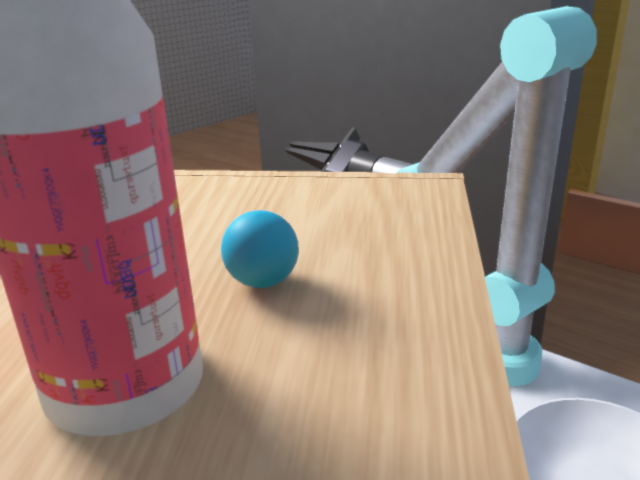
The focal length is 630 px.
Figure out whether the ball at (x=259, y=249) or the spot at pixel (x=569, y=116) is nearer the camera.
The ball at (x=259, y=249)
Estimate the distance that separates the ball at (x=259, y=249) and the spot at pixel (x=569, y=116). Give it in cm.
~132.4 centimetres
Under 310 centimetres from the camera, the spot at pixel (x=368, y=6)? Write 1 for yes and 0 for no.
1
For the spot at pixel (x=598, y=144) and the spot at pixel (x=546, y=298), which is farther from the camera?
The spot at pixel (x=598, y=144)
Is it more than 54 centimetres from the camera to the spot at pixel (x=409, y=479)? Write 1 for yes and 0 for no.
0
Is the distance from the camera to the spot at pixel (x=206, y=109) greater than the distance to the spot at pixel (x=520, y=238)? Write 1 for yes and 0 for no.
1
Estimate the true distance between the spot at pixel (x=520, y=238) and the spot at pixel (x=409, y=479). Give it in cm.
~48.5 centimetres
